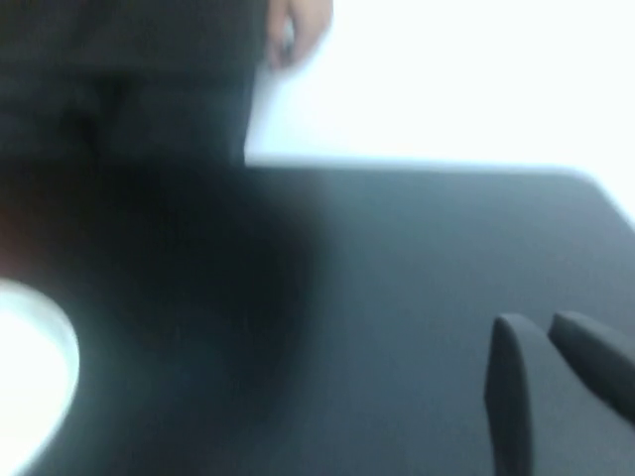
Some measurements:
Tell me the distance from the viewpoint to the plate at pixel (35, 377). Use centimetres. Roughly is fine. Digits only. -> 35
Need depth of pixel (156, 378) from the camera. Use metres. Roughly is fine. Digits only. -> 0.36
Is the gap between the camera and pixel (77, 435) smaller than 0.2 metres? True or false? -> False.
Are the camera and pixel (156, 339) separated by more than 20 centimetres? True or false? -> True.
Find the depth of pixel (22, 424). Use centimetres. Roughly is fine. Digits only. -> 32
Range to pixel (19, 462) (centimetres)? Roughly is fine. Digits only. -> 31
